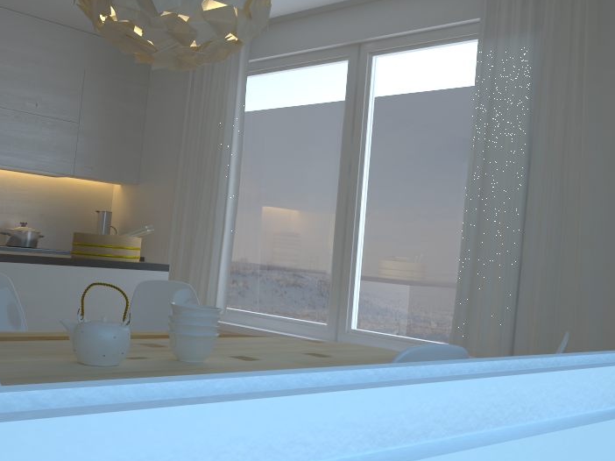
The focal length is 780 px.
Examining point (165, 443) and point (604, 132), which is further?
point (604, 132)

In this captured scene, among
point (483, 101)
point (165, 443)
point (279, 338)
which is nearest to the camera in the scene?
point (165, 443)

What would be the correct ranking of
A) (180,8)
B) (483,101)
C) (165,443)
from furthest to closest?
(483,101)
(180,8)
(165,443)

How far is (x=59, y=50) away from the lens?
599 cm

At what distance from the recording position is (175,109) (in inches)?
246

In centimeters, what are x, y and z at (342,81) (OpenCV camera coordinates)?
(23, -99, 511)

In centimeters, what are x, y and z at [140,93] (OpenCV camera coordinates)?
(-141, -116, 652)

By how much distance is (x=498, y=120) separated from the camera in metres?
4.05

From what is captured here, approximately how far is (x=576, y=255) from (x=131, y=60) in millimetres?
4179

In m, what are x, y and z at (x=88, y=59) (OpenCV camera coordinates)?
(-1.75, -1.37, 6.17)

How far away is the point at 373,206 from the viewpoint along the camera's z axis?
4.83m

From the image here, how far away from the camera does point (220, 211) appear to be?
18.4 feet

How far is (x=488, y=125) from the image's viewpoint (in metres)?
4.08

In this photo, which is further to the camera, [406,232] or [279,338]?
[406,232]

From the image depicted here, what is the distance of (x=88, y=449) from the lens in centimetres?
25

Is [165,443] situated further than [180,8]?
No

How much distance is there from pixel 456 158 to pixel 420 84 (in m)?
0.54

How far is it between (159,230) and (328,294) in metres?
1.86

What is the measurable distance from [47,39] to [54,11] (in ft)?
1.04

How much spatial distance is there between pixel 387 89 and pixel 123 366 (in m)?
3.21

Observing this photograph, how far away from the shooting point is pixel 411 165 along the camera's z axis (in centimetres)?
465

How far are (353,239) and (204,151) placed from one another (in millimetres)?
1531

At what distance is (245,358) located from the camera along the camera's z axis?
94.2 inches
